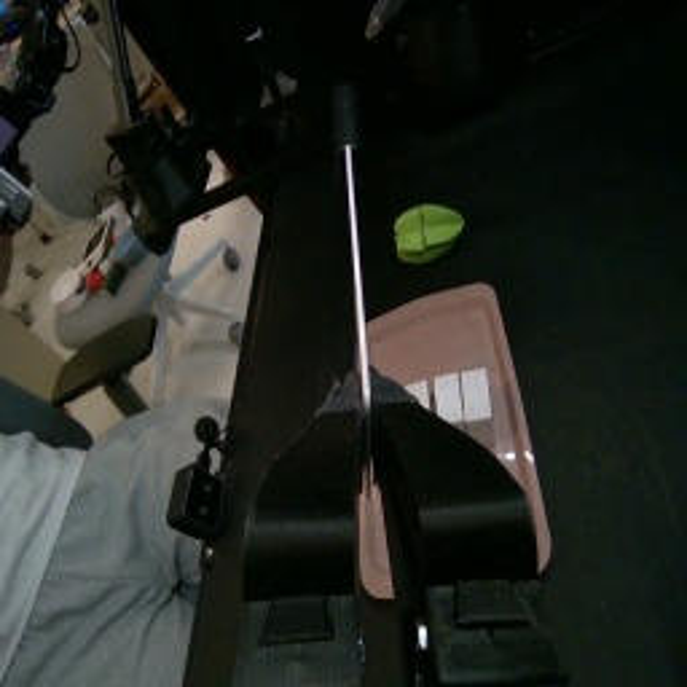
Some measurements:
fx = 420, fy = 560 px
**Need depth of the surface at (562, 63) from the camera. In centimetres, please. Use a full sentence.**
Seen from the camera, the surface at (562, 63) lies at a depth of 53.6 centimetres.

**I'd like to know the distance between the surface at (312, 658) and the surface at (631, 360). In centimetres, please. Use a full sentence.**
The direct distance between the surface at (312, 658) and the surface at (631, 360) works out to 35.1 centimetres.

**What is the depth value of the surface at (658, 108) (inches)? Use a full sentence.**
The distance between the lens and the surface at (658, 108) is 17.3 inches.

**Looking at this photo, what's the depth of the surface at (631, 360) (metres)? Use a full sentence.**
From the lens, the surface at (631, 360) is about 0.329 metres away.

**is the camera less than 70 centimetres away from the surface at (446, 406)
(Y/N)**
Y.

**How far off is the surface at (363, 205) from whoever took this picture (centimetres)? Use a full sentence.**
In this image, the depth of the surface at (363, 205) is roughly 55.5 centimetres.

